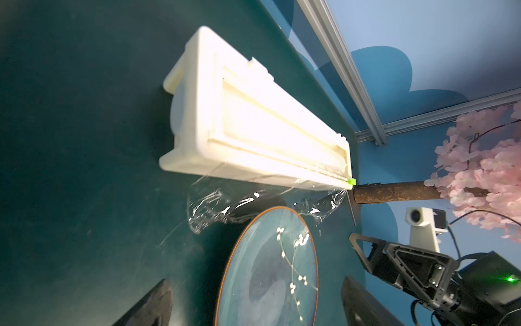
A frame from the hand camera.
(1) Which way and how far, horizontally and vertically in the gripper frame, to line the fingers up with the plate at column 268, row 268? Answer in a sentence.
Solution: Move the gripper 1.4 centimetres to the right and 14.0 centimetres down.
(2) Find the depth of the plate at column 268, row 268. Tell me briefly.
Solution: Around 25.3 centimetres.
